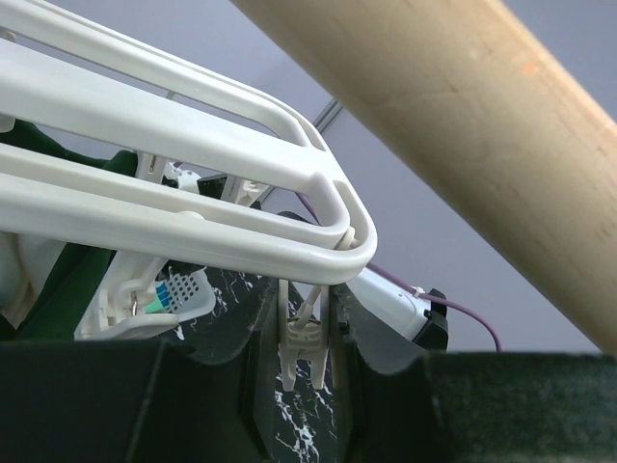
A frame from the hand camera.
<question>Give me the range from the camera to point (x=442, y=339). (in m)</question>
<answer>I'd estimate 0.442 m.</answer>
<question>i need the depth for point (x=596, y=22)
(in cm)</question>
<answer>67.5 cm from the camera.</answer>
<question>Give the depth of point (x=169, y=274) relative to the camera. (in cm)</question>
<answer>Depth: 67.1 cm.</answer>
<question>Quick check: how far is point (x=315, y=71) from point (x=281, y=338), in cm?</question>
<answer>Approximately 9.2 cm.</answer>
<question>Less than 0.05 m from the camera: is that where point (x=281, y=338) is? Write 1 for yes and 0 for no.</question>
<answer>0</answer>
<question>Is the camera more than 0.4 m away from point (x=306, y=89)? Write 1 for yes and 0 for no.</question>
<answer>1</answer>
